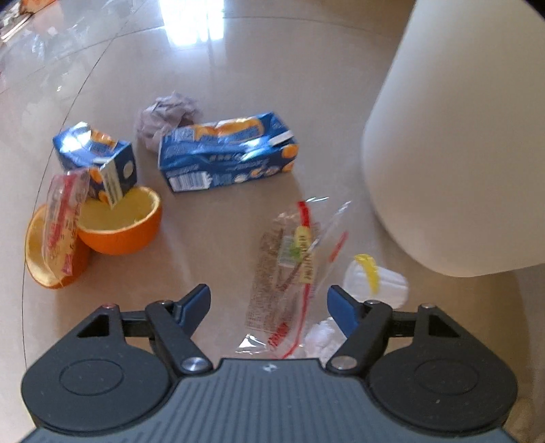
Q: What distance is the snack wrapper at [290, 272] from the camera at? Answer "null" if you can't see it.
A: roughly 0.211 meters
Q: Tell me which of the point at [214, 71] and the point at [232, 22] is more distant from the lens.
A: the point at [232, 22]
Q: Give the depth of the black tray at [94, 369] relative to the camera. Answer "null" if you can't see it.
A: null
